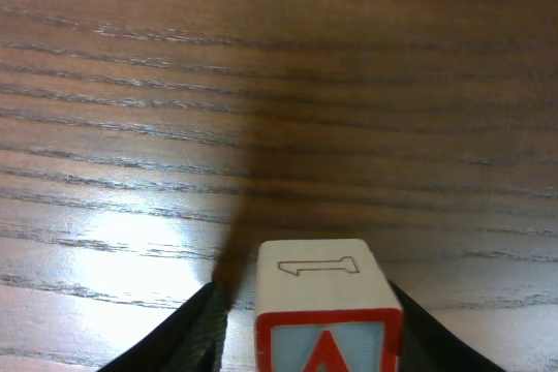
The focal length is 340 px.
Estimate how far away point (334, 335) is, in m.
0.067
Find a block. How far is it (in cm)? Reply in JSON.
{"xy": [328, 305], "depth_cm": 6.7}
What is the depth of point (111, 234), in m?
0.090
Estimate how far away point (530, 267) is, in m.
0.102
